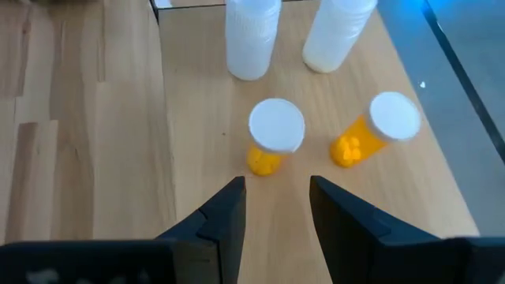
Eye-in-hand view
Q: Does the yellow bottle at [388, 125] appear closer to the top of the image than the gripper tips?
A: yes
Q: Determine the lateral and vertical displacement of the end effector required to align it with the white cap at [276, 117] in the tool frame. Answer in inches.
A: 0.1 in to the left, 0.9 in up
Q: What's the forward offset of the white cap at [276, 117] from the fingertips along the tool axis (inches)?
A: roughly 0.8 in
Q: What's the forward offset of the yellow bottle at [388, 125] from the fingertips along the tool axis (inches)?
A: roughly 0.9 in
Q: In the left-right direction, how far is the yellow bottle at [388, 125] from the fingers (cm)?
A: 5.3 cm to the right
